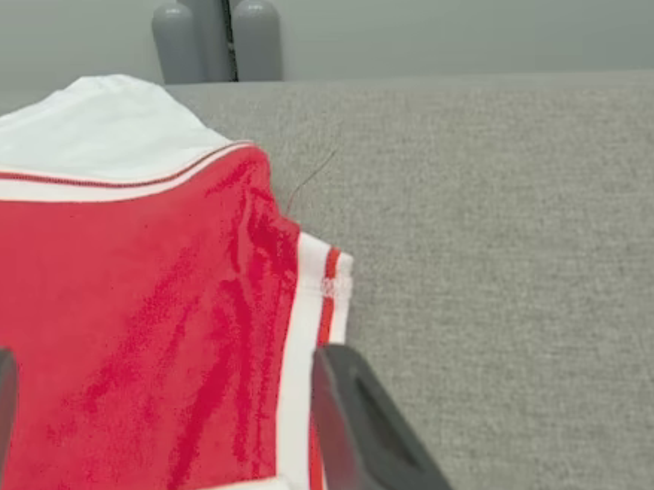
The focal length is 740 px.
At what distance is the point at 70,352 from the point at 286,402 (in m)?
0.067

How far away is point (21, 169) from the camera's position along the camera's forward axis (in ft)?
0.891

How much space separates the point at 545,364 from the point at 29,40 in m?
0.574

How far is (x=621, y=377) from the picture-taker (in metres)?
0.217

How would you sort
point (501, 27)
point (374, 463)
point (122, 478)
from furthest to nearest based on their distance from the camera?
point (501, 27), point (122, 478), point (374, 463)

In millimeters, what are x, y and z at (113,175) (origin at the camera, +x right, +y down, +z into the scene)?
(-80, -27, 269)

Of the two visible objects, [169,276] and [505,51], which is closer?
[169,276]

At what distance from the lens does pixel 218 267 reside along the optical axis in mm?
231

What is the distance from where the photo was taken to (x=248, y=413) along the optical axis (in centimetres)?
20.0

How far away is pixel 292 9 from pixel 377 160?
0.371 metres

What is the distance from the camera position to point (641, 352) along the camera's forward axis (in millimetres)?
223

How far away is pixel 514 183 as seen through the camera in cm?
27.6

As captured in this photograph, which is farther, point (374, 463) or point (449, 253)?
point (449, 253)

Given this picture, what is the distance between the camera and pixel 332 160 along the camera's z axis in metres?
0.288

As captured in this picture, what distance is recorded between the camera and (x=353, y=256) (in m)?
0.249

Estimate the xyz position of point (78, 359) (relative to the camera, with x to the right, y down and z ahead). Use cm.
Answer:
(-7.3, 3.5, 20.9)

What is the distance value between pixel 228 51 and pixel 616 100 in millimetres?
405

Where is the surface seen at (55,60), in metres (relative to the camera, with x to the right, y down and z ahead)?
(-0.251, -0.175, 0.651)

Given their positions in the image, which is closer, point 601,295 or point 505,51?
point 601,295

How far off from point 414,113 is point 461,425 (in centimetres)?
14.7

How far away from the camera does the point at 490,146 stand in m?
0.293

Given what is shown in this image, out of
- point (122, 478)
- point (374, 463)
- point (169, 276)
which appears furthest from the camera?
point (169, 276)

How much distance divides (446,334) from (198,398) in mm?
75
